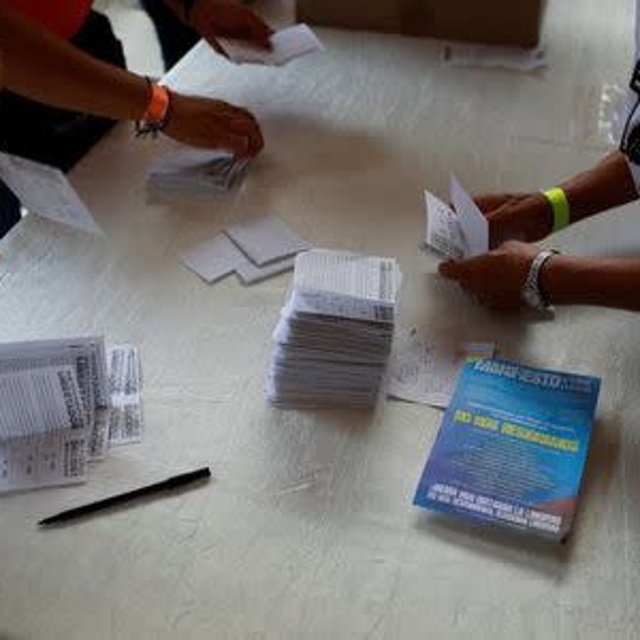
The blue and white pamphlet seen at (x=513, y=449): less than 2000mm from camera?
yep
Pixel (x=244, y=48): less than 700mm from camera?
nope
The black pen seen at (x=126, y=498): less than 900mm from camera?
nope
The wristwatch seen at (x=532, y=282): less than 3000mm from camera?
yep
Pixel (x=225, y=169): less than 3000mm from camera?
yep
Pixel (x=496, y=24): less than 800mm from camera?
nope
